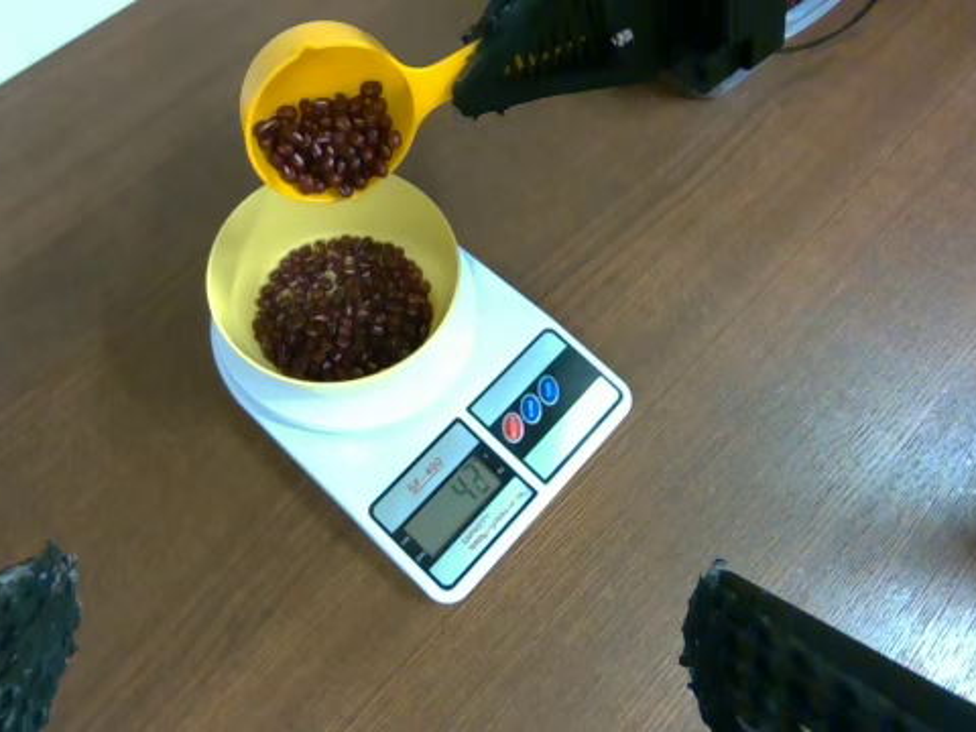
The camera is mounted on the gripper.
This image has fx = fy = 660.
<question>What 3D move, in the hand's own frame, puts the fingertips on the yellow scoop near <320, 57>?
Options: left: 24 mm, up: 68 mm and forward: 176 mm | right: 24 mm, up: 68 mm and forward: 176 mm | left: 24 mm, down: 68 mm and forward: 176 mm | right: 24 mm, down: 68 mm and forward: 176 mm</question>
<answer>left: 24 mm, up: 68 mm and forward: 176 mm</answer>
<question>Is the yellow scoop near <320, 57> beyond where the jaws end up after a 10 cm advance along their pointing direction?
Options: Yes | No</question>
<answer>Yes</answer>
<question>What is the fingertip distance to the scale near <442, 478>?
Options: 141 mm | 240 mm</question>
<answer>240 mm</answer>
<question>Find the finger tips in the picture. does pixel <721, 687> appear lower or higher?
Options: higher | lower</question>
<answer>lower</answer>
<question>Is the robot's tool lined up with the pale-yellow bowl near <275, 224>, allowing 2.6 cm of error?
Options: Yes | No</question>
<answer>No</answer>
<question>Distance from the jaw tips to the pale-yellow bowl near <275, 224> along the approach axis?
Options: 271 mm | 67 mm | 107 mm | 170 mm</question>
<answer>271 mm</answer>
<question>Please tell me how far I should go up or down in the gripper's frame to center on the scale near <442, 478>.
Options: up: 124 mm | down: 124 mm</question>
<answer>down: 124 mm</answer>
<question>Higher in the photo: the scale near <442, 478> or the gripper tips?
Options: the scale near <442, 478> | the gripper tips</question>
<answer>the scale near <442, 478></answer>
